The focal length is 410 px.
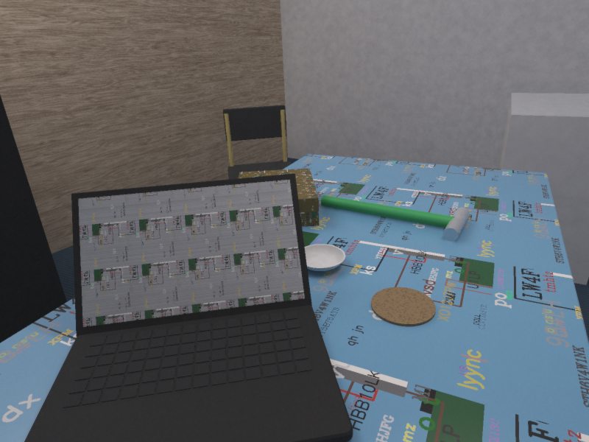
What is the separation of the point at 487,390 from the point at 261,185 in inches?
14.88

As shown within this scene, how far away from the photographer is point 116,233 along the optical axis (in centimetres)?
55.9

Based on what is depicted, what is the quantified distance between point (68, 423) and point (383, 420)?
0.315 meters

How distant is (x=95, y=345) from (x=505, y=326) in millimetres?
522

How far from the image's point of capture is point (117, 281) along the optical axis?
1.798 feet

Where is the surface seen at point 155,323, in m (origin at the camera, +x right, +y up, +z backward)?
(-0.185, -0.137, -0.544)

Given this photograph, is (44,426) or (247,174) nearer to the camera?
(44,426)

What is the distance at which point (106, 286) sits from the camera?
0.545 meters

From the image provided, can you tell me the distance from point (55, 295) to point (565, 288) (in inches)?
85.52

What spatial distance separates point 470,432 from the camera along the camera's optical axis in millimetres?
391

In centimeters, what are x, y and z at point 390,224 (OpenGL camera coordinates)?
(19.5, -0.7, -83.0)

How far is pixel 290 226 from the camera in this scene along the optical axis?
1.925ft

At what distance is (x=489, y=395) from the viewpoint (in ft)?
1.413

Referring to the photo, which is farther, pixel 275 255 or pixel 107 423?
pixel 275 255

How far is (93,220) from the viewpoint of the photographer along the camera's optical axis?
559 mm

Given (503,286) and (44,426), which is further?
(503,286)

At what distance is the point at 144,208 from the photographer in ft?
1.867
